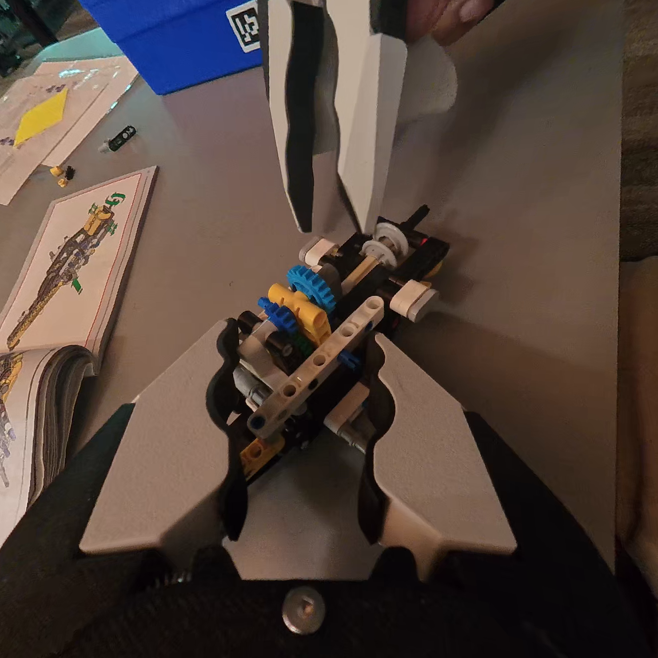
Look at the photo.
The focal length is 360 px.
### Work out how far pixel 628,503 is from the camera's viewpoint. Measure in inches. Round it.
6 inches

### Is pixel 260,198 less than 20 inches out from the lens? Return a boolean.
true

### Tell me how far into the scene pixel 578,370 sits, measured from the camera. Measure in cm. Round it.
15 centimetres

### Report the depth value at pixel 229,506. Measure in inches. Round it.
3 inches

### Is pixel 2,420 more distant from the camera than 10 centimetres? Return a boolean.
true

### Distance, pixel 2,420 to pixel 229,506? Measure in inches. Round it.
8 inches

